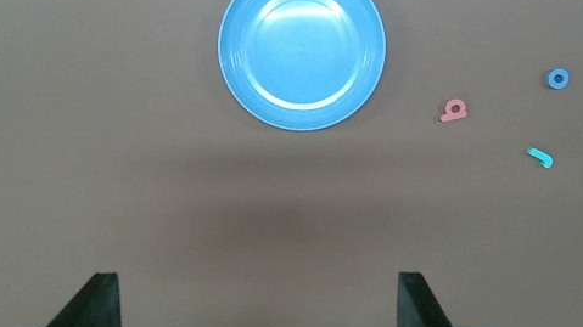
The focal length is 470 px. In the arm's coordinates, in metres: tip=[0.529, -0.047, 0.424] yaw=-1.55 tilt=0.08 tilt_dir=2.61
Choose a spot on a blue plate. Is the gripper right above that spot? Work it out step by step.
Blue plate: at (301, 35)
Going straight down, the gripper lands at: (296, 101)
Error right in the picture ≈ 0.007 m
Error up in the picture ≈ 0.079 m
Picture right, in the arm's axes = (cos(yaw), sin(yaw)) = (cos(-1.55), sin(-1.55)) = (0.021, -1.000)
Picture up, in the arm's axes = (-sin(yaw), cos(yaw)) = (1.000, 0.021)
Move = error right × picture right + error up × picture up = 0.007 × (0.021, -1.000) + 0.079 × (1.000, 0.021) = (0.079, -0.005) m
Goal = tip + move = (0.529, -0.047) + (0.079, -0.005) = (0.608, -0.052) m
Length of the move = √(0.079² + (-0.005)²) = 0.079 m
Lined up (within 0.02 m)? 0.079 ≥ 0.02, so no
